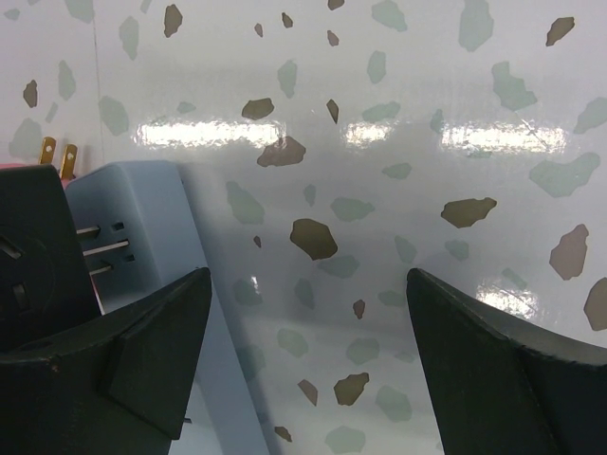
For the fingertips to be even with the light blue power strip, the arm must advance 0.6 inches.
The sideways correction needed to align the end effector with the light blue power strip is 2.5 inches to the left.
